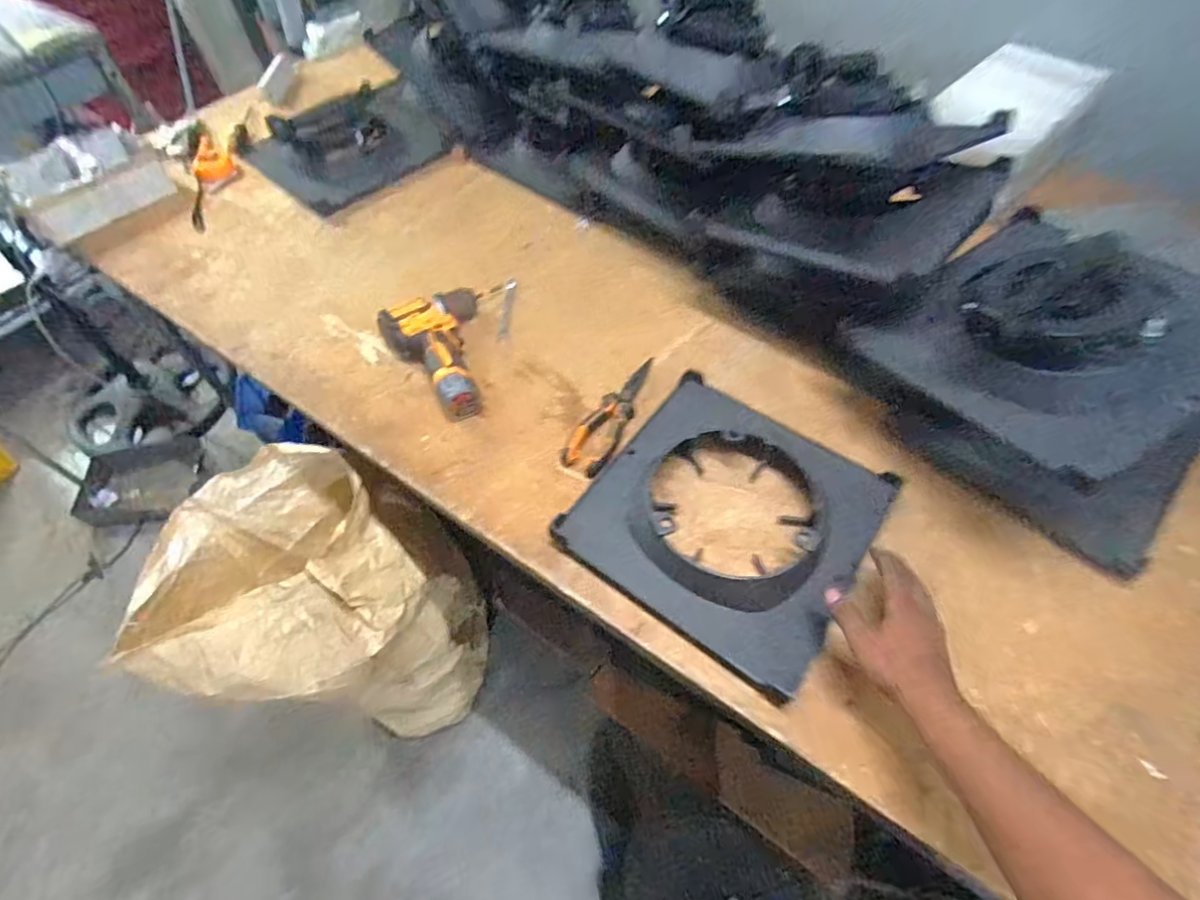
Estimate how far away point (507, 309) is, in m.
0.86
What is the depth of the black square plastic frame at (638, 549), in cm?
63.7
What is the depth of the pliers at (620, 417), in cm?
74.0
